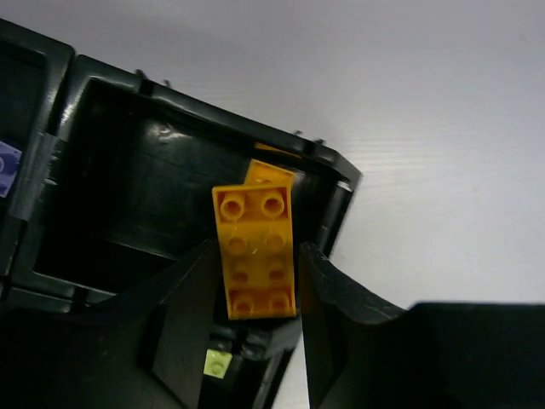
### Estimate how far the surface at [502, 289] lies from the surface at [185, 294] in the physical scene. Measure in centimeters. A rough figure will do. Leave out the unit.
33

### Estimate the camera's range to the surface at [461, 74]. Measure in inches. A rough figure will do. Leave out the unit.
11

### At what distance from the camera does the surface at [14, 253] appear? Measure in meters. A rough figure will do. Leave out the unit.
0.16

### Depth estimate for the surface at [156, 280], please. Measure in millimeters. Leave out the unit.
96

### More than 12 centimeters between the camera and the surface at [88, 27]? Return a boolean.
true

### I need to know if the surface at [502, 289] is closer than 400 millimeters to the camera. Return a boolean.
true

